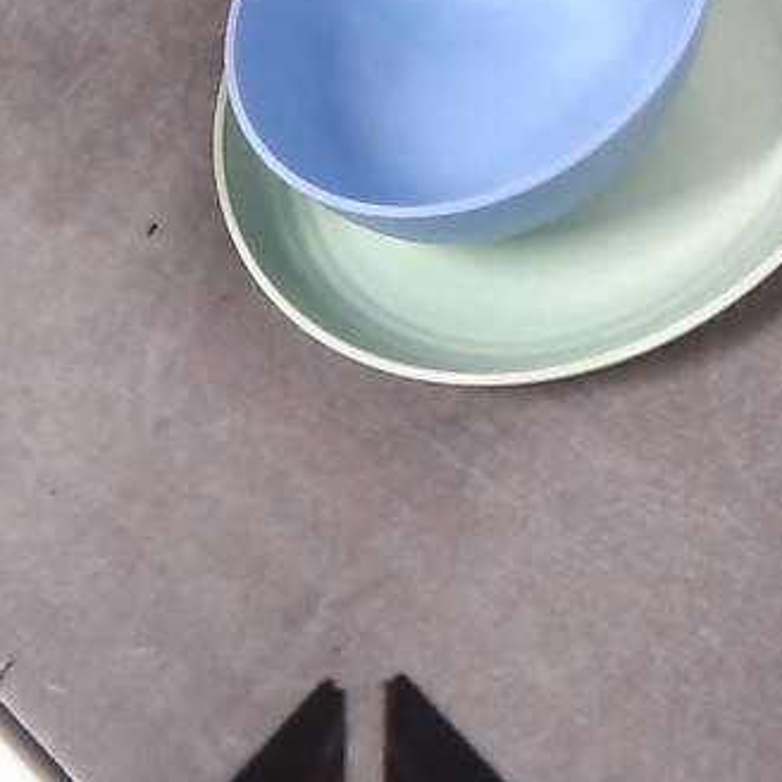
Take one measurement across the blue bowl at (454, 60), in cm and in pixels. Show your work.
Actual span ~ 13.0 cm
Edges: (227, 64), (683, 64)
Span in pixels = 683 - 227 = 456 px
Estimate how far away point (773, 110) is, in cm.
30.5
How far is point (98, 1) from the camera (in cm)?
42.9
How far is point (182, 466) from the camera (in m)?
0.349
